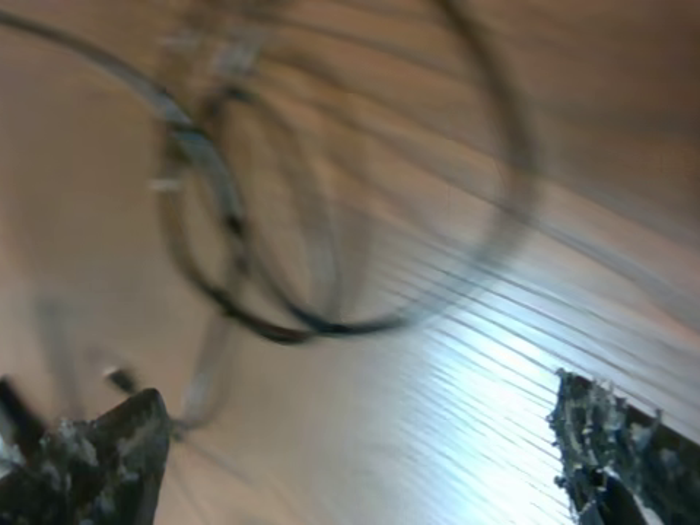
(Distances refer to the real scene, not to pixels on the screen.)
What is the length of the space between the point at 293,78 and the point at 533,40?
0.10 m

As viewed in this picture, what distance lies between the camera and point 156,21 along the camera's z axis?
249 mm

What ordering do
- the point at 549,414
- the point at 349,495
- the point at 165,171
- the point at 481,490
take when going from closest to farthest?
the point at 549,414 < the point at 481,490 < the point at 349,495 < the point at 165,171

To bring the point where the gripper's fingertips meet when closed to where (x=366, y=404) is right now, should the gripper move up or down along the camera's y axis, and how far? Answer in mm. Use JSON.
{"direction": "down", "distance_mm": 28}

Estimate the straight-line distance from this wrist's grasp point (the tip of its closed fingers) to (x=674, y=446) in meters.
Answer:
0.06

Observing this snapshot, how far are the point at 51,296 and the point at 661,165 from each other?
18.54 inches

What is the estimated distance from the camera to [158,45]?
9.95 inches

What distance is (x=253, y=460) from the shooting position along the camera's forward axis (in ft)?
0.89

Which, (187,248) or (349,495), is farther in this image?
(187,248)

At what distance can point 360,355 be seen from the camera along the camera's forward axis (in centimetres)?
20.3

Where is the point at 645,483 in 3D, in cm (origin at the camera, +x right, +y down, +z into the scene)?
(4.1, 3.0, 6.5)

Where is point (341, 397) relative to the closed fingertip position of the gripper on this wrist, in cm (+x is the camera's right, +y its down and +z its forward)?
(-0.3, 2.7, 12.0)

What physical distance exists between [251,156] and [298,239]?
4.7cm

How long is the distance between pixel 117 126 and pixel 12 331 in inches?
14.70

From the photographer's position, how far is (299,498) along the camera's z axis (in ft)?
0.82

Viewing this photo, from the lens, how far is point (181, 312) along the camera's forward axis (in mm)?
290

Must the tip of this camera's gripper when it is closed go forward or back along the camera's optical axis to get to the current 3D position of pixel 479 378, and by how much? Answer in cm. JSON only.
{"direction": "forward", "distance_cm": 7.5}

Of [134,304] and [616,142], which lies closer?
[616,142]

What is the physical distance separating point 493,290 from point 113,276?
0.932ft

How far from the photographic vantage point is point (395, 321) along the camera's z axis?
188 millimetres

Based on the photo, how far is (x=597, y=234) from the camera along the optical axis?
137 mm

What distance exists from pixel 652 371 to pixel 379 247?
0.322ft

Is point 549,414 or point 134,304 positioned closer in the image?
point 549,414

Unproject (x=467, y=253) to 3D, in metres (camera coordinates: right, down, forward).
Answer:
(0.040, -0.003, 0.163)

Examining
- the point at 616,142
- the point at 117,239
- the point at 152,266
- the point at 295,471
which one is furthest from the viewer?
the point at 117,239

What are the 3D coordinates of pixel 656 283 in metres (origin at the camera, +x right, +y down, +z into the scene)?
(0.084, 0.006, 0.129)

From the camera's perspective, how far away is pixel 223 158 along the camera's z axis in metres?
0.24
